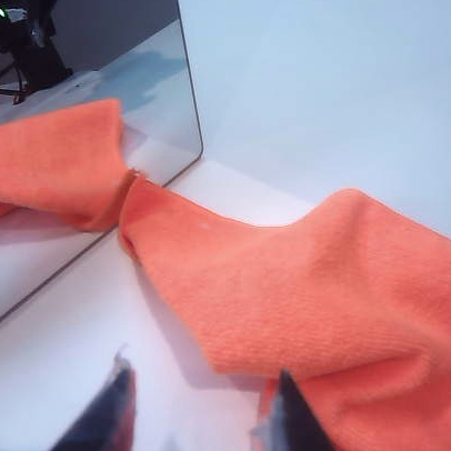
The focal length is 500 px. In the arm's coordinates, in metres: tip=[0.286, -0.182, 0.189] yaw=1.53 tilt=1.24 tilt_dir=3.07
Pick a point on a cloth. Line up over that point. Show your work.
Cloth: at (377, 310)
Going straight down, the gripper lands: below the image
Gap right in the image ≈ 0.083 m
Gap up in the image ≈ 0.085 m
Image right, in the arm's axes = (cos(yaw), sin(yaw)) = (cos(1.53), sin(1.53)) = (0.041, 0.999)
Image up, in the arm's axes = (-sin(yaw), cos(yaw)) = (-0.999, 0.041)
Move = gap right × image right + gap up × image up = 0.083 × (0.041, 0.999) + 0.085 × (-0.999, 0.041) = (-0.082, 0.086) m
Target = tip + move = (0.286, -0.182) + (-0.082, 0.086) = (0.204, -0.096) m
Length of the move = √((-0.082)² + 0.086²) = 0.119 m
Lined up before the move (within 0.02 m)? 0.119 ≥ 0.02, so no
